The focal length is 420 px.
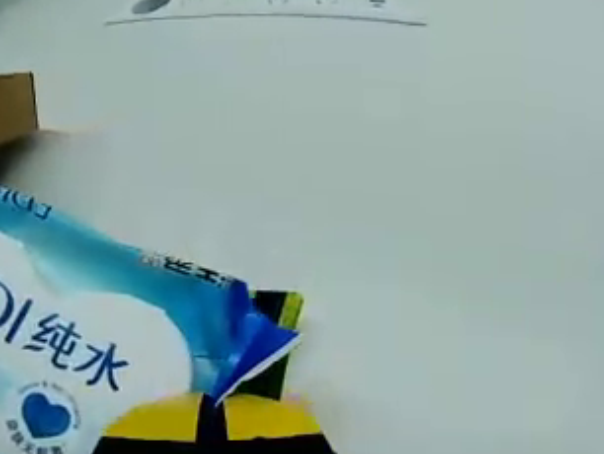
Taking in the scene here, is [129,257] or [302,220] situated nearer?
[129,257]

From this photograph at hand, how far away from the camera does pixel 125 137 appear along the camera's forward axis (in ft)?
0.768

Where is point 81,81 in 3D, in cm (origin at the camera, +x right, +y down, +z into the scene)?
(-16.8, -11.5, 27.7)

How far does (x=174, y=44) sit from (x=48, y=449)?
29.1 centimetres

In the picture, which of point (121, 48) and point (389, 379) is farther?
point (121, 48)

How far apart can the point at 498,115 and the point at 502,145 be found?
0.082 feet

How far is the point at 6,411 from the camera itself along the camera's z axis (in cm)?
9.6

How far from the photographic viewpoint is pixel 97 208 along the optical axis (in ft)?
0.668

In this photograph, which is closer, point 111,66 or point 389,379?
point 389,379

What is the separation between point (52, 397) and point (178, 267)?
60 mm

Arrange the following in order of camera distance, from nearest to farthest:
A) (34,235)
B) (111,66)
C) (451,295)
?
(34,235) → (451,295) → (111,66)

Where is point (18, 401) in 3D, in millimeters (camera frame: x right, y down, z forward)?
(-84, 56, 98)

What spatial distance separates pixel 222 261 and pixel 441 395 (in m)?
0.109

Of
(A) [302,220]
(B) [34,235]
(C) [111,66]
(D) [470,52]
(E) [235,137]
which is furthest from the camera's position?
(C) [111,66]

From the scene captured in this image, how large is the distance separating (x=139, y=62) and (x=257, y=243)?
0.637 feet

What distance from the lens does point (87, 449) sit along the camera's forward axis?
3.87 inches

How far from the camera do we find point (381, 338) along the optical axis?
0.158 metres

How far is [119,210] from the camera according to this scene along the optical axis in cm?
20.2

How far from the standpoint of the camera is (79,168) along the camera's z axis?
222 millimetres

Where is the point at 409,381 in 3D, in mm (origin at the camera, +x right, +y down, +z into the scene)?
(43, 58, 148)

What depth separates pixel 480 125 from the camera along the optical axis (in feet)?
0.722

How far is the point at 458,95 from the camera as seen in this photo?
0.771ft

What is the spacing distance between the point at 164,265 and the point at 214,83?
0.165 m
